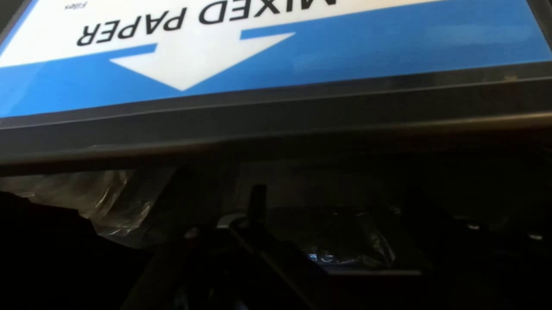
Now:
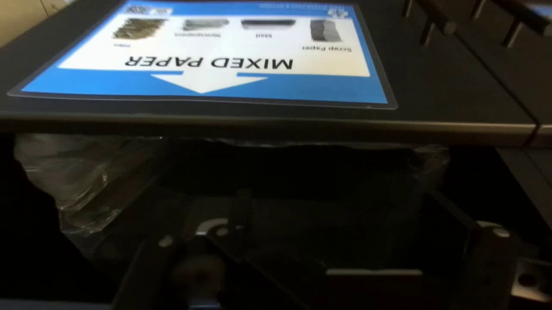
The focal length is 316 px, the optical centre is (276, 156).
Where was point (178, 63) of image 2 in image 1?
[150, 28]
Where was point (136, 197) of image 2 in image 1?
[170, 181]
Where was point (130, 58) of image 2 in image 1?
[84, 30]
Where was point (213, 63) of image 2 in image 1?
[202, 18]
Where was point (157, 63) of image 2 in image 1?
[120, 32]
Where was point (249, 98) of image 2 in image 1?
[262, 91]
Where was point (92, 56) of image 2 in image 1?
[38, 36]
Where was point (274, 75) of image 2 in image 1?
[305, 25]
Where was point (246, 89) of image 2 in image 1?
[255, 70]
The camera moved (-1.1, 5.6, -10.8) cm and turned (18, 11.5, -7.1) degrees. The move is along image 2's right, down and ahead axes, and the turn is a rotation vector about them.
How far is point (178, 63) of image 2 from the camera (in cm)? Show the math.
Match in image 1: (150, 28)
Lens distortion: small
With the camera's turn undone = (150, 28) rotated by (-18, -11.5, 7.1) degrees = (95, 108)
Disparity in x = 95 − 178 = -83 px
Pixels from centre = 95 − 276 = -181 px
Depth = (focal length × move right − pixels from centre × move ahead) / disparity = (316 × (-1.1) − (-181) × (-10.8)) / (-83) = (-347.6 − 1954.8) / (-83) = -2302.4 / (-83) = 27.7 cm
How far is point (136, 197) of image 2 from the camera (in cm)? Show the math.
Match in image 1: (170, 181)
Lens distortion: small
With the camera's turn undone = (170, 181) rotated by (-18, -11.5, 7.1) degrees = (72, 274)
Disparity in y = 274 − 197 = 77 px
Pixels from centre = 274 − 156 = 118 px
Depth = (focal length × move down − pixels from centre × move ahead) / disparity = (316 × 5.6 − 118 × (-10.8)) / 77 = (1769.6 − (-1274.4)) / 77 = 3044 / 77 = 39.5 cm
